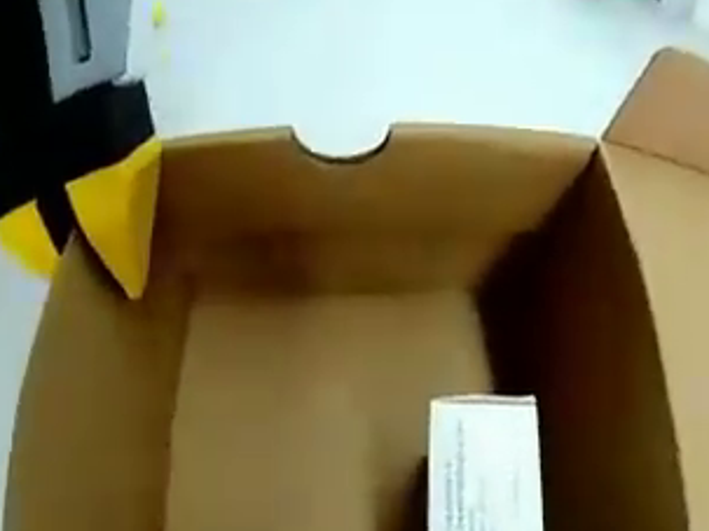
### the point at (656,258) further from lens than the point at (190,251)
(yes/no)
No.

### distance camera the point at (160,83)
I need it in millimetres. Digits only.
323

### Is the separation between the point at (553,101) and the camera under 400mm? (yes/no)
Yes.

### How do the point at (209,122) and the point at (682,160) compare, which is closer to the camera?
point at (682,160)

